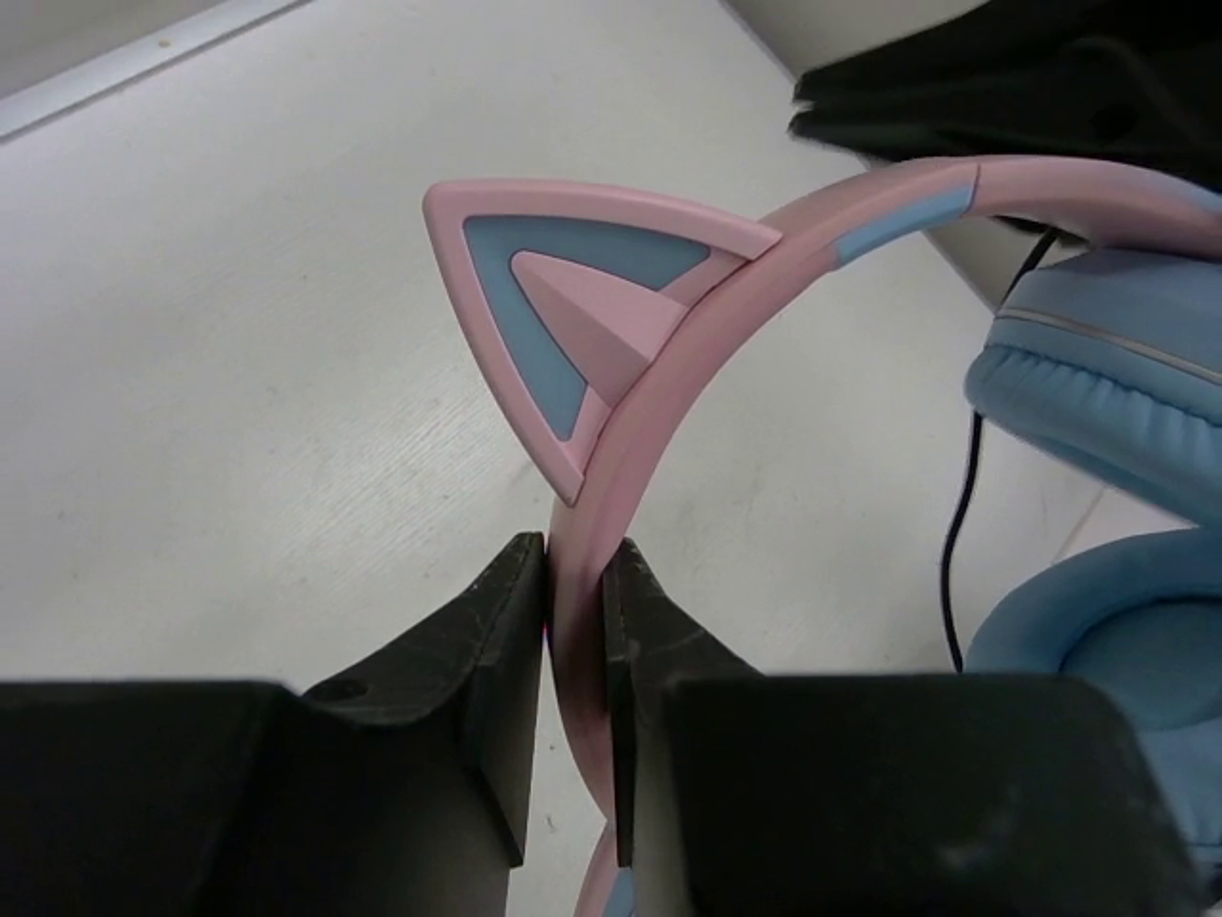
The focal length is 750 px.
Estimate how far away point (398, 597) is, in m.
0.44
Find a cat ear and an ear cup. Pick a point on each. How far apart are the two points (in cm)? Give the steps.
Cat ear: pixel (569, 277), depth ≈ 11.1 cm
Ear cup: pixel (1096, 367), depth ≈ 12.6 cm
Gap across the image ≈ 9.0 cm
Depth gap = 12.6 - 11.1 = 1.5 cm
Distance = √(gap across the image² + depth gap²) = √(9.0² + 1.5²) = 9.1 cm
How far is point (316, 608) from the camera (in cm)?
42.8
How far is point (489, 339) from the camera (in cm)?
11.2
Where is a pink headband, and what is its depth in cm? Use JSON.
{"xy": [646, 354], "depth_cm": 11.5}
